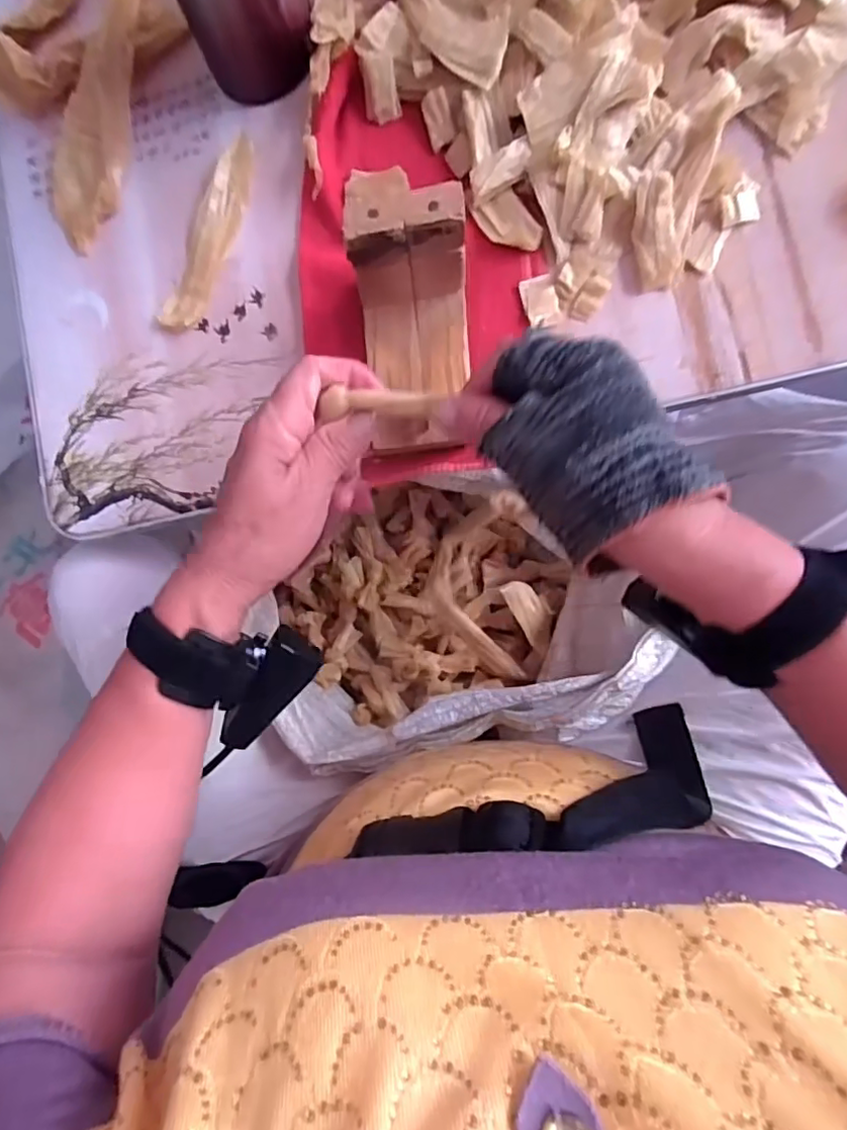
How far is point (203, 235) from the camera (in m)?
0.382
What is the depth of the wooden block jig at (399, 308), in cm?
31.6
